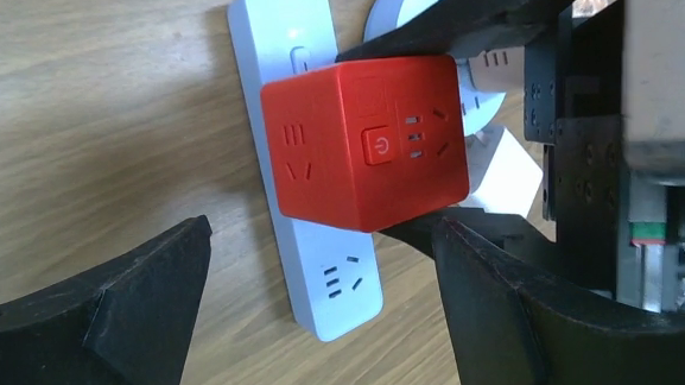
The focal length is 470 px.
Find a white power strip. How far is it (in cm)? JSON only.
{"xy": [281, 24], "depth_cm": 20.9}
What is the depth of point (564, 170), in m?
0.139
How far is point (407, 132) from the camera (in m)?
0.169
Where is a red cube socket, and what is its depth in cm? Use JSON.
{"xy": [366, 143], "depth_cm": 15.7}
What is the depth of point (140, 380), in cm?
9.8
